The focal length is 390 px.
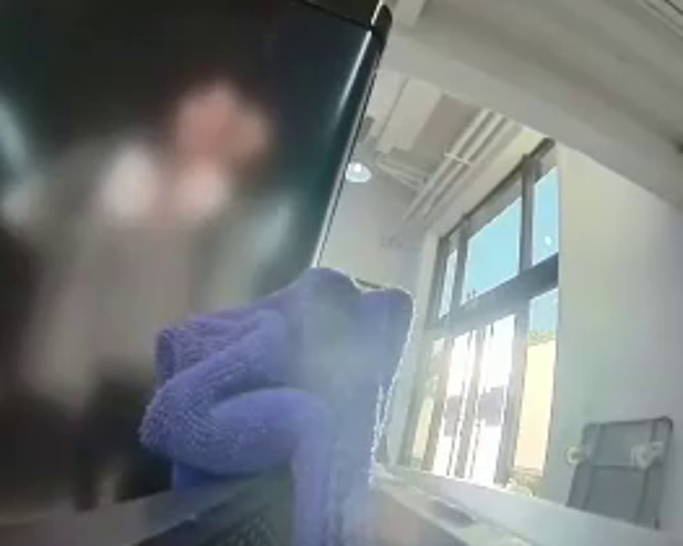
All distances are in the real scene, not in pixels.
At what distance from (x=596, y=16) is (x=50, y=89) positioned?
2205 mm

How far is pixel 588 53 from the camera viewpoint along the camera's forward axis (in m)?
1.660

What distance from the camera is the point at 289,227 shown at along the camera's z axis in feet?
0.474

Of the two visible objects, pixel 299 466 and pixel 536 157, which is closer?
pixel 299 466

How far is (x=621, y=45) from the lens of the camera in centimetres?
155.7

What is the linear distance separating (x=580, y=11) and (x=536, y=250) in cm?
292.3

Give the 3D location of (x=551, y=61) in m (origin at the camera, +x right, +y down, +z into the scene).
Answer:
(1.101, -1.102, 1.769)

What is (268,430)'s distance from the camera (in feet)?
0.302

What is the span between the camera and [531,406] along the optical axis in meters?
3.315

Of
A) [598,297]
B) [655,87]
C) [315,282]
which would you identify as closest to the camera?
[315,282]

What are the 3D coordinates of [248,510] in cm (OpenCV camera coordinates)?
(-2.2, 5.6, 8.3)

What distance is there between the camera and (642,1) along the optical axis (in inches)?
51.70

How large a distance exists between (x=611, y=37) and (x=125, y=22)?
225.0 cm

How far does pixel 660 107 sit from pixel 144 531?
270.1 centimetres

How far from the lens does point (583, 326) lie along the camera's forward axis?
8.582ft

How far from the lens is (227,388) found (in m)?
0.099

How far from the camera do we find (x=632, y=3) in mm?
1351

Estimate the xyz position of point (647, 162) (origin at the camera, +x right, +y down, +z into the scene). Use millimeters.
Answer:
(1751, -627, 1880)

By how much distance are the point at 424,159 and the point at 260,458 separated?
6402 mm

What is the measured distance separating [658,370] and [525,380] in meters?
1.759

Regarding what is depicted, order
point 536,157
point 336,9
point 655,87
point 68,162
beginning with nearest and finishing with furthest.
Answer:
point 68,162
point 336,9
point 655,87
point 536,157

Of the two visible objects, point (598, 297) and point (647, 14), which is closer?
point (647, 14)

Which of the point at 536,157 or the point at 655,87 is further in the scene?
the point at 536,157
